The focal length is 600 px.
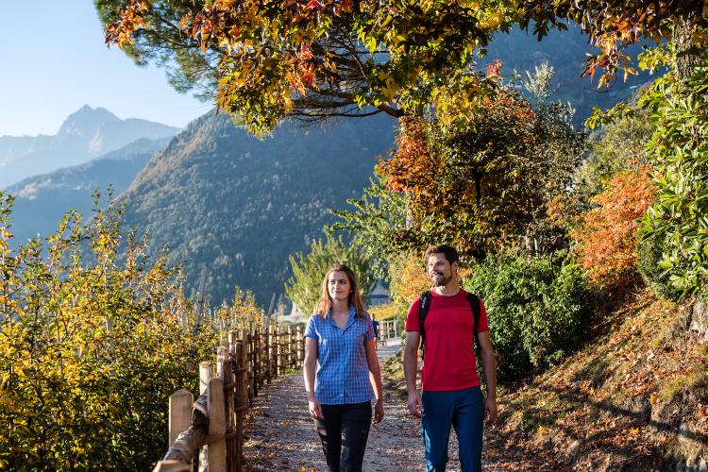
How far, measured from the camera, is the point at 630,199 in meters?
8.38

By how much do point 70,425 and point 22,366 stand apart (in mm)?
561

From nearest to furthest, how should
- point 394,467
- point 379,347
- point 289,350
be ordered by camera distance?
point 394,467
point 289,350
point 379,347

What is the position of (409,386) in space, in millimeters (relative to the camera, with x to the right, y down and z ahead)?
(358, 976, 3898)

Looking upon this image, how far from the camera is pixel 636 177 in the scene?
29.3ft

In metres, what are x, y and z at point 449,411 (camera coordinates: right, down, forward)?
(0.60, 1.10, 3.79)

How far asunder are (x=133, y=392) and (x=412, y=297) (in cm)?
1009

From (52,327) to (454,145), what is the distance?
25.5 ft

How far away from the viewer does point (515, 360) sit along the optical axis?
866cm

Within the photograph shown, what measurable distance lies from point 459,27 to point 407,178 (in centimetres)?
673

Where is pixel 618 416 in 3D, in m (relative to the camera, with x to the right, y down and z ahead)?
(2.56, 1.75, 5.81)

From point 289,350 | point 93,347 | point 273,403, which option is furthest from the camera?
point 289,350

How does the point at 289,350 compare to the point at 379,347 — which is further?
the point at 379,347

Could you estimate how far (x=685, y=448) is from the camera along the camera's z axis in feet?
15.1

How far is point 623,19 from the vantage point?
4133 millimetres

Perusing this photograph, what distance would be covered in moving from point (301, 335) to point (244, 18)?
15.4 meters

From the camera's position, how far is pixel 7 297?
4836mm

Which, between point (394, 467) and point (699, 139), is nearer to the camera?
point (699, 139)

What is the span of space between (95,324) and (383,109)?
7066 mm

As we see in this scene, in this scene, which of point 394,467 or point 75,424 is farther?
point 394,467

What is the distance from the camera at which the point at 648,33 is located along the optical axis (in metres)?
4.53

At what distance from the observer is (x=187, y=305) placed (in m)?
13.3

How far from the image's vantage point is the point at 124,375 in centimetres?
495
